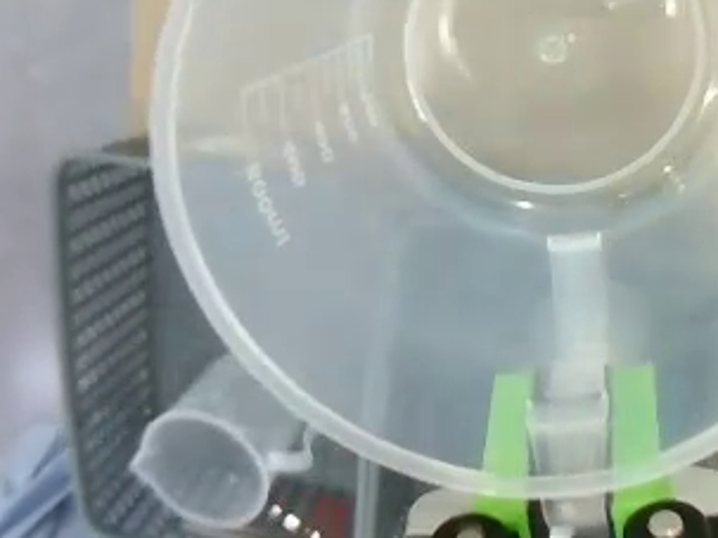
distance from camera to the point at 5,380 (centimeters)?
=> The point at 5,380 is at a depth of 202cm.
Is the point at 131,205 nearer the camera than the point at 43,122, or is it the reverse?
=> Comparing how far the point at 131,205 and the point at 43,122 are from the camera, the nearer is the point at 131,205.
Distance of the point at 48,404 from camera < 450cm? Answer yes or no.
=> Yes
Is the point at 349,532 at less than 50cm from the camera? Answer yes or no.
=> No
What's the depth of the point at 55,138 in this frame (centimeters)?
=> Relative to the camera, the point at 55,138 sits at a depth of 174cm.
